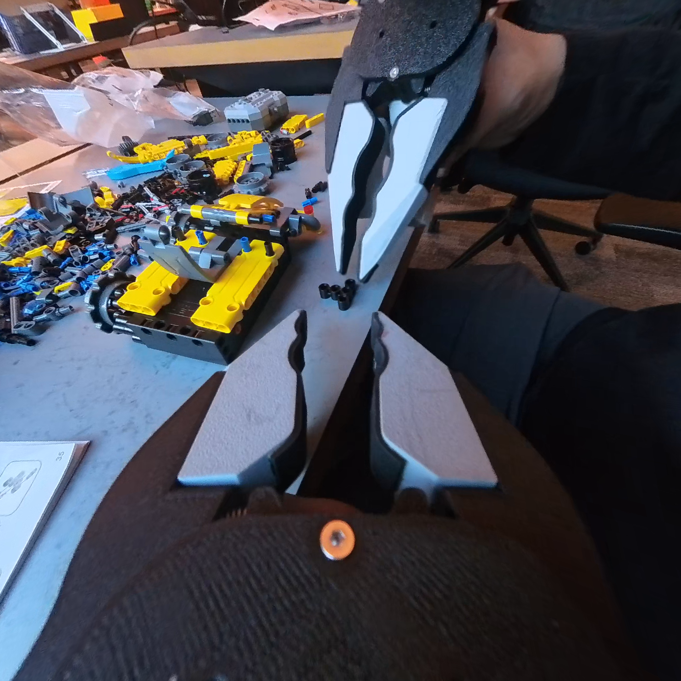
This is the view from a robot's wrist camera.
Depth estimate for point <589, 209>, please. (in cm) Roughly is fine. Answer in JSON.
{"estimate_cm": 133}
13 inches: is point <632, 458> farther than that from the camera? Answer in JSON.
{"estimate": false}
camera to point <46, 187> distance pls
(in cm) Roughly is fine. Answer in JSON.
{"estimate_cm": 38}
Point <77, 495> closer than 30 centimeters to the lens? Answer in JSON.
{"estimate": true}
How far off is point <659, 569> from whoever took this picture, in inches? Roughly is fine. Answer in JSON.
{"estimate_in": 4}
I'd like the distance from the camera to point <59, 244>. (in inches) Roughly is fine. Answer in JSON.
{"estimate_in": 10}
